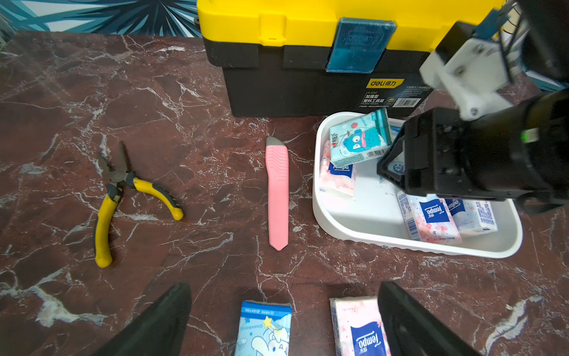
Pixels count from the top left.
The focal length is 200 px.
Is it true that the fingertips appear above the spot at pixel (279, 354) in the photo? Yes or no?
yes

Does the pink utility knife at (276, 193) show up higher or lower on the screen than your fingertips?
higher

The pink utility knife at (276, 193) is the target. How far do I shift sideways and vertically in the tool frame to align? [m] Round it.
left: 0.01 / down: 0.06

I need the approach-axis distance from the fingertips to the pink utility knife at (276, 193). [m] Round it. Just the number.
0.17

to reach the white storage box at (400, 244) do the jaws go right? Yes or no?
yes

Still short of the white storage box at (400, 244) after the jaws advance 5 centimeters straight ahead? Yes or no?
yes

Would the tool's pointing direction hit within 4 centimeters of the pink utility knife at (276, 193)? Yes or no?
no

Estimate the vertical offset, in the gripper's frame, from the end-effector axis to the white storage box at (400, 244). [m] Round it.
down: 0.06

